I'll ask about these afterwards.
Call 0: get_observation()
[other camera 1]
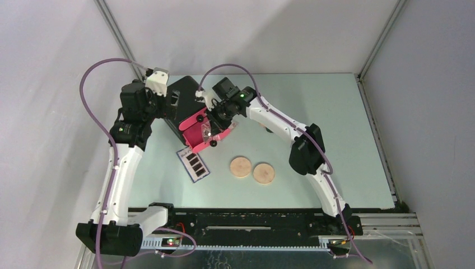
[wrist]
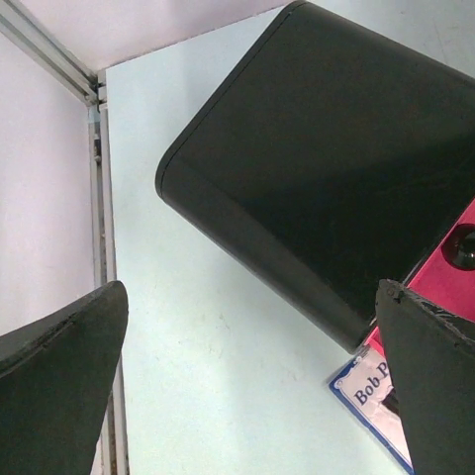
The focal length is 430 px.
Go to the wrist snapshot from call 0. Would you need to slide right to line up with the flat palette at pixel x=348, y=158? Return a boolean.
true
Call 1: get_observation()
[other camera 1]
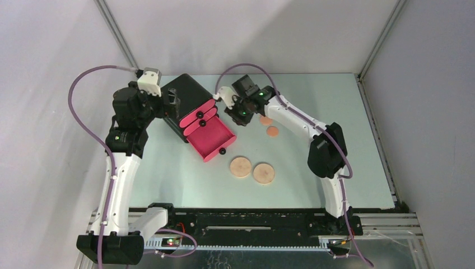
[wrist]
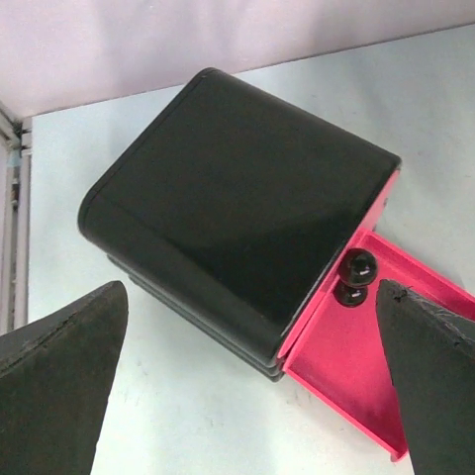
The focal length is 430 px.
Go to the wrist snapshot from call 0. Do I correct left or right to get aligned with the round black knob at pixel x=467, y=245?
right
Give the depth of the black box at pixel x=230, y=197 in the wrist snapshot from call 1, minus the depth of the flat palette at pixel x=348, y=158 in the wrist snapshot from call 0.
5.4 cm
